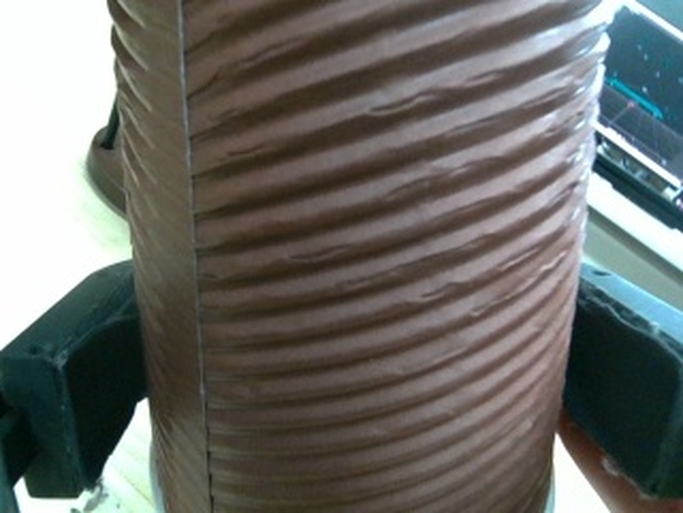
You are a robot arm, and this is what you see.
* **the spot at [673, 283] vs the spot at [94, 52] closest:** The spot at [94, 52].
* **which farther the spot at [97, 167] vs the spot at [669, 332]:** The spot at [97, 167].
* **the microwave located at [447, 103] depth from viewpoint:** Not in frame.
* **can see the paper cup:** Yep.
